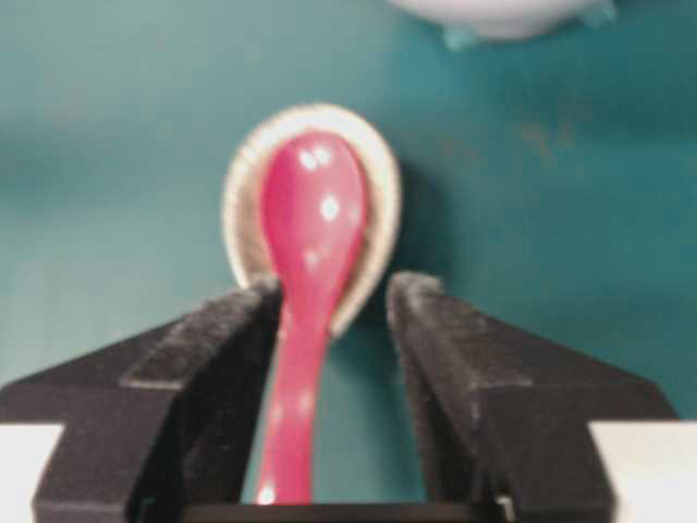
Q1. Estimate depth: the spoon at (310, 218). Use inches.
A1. From the viewpoint of this photo, the spoon at (310, 218) is 9.8in away.

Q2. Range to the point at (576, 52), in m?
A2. The camera sees the point at (576, 52) at a depth of 0.275m.

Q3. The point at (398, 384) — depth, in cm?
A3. The distance from the camera to the point at (398, 384) is 23.8cm.

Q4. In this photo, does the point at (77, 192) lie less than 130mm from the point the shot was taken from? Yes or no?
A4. No.

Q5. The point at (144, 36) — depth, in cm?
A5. The point at (144, 36) lies at roughly 33.7cm from the camera.

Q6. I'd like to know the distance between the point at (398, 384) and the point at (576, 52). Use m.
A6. The point at (398, 384) and the point at (576, 52) are 0.147m apart.

